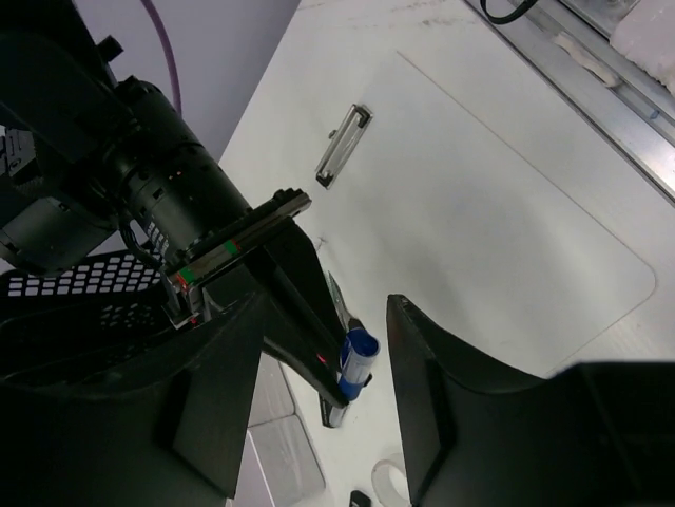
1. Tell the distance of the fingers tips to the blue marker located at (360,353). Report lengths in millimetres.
about 25 mm
